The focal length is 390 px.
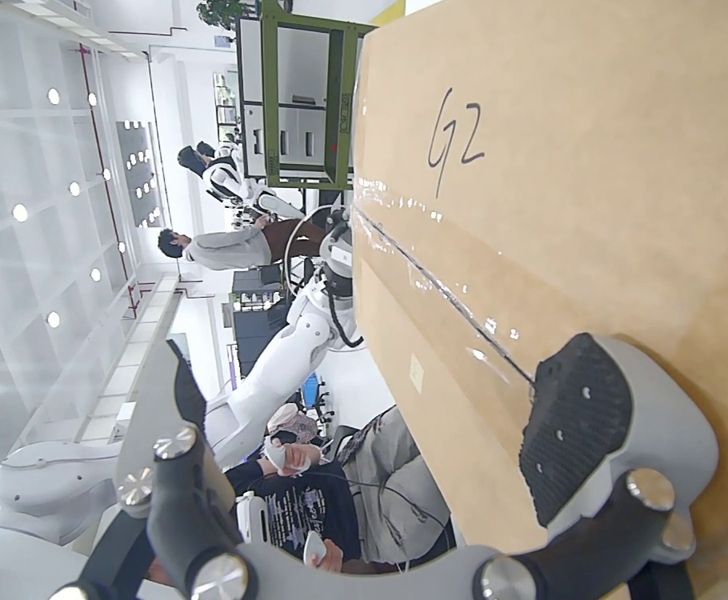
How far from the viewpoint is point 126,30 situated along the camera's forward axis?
5363 mm

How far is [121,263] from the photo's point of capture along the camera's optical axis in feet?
20.45

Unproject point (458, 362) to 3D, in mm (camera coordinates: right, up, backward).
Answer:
(45, -30, -178)

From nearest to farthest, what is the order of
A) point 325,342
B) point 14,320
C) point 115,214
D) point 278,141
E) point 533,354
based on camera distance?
1. point 533,354
2. point 325,342
3. point 278,141
4. point 14,320
5. point 115,214

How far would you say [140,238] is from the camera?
6.26 m

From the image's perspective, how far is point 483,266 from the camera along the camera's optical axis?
148mm

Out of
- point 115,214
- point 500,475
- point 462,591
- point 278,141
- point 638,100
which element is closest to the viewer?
point 462,591

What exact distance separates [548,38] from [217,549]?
13.7 cm

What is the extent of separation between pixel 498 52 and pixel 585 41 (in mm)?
40

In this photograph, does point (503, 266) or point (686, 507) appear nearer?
point (686, 507)

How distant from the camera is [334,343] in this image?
23.02 inches

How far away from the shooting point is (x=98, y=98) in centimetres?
569.3

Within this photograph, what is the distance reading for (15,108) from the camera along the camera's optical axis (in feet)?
15.23

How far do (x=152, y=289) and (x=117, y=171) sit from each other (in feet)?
6.07

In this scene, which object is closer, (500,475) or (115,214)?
(500,475)

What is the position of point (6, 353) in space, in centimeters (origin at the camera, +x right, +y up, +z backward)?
(-402.7, -59.4, -424.9)

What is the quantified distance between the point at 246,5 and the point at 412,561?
588.9 centimetres

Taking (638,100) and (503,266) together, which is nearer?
(638,100)

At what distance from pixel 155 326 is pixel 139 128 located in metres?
2.98

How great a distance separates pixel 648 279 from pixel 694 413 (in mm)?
29

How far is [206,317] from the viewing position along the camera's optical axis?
5981 mm

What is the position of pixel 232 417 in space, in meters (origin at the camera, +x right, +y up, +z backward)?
(-0.211, -0.189, -0.609)

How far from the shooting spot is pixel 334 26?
1.50 meters
